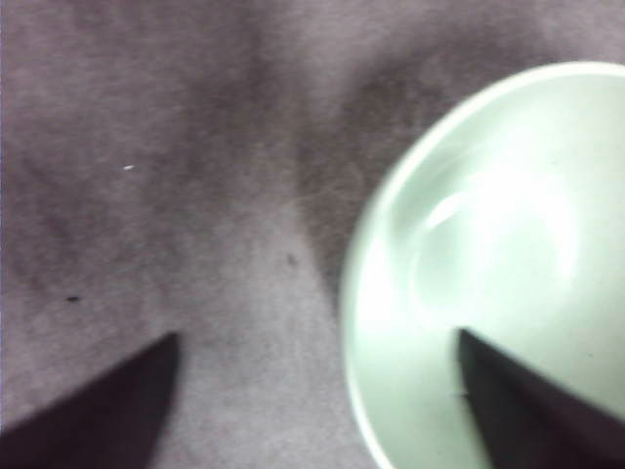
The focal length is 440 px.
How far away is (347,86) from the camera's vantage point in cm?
16.2

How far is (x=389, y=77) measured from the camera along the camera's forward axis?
0.164 m

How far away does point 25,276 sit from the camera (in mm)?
147

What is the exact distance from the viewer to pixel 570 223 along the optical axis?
0.570ft

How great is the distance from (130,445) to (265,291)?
0.075 m

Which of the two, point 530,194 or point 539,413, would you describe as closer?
point 539,413

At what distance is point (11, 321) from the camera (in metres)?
0.148

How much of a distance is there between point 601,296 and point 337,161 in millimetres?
116

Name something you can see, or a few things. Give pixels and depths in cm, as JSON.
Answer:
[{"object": "green bowl", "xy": [508, 263], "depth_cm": 17.3}]

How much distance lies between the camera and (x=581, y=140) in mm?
149

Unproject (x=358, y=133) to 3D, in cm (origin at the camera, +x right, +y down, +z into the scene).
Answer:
(1.4, -3.8, 16.4)

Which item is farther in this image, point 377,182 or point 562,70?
point 377,182

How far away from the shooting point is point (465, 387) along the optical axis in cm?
11.1

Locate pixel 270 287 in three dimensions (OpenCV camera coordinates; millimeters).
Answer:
(-18, 19, 163)

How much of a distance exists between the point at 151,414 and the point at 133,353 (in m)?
0.059

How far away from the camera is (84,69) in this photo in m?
0.145

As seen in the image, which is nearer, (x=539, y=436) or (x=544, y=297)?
(x=539, y=436)

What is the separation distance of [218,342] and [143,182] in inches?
2.46
